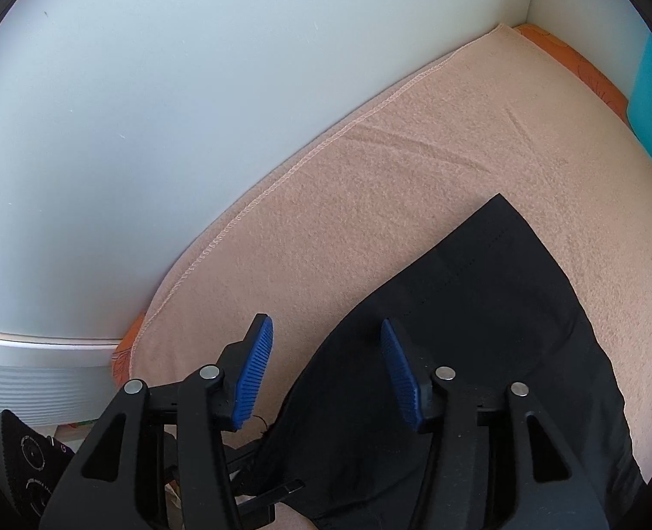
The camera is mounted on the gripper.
What depth does the camera see the peach blanket at (x=409, y=163) at (millimeters)?
Answer: 149
Compute the norm of the vector from the peach blanket at (x=409, y=163) to the spot at (x=456, y=133). I need it in millimeters.
Answer: 41
What's the distance to the spot at (x=352, y=476) from the camera position (millimeters)?
Answer: 115
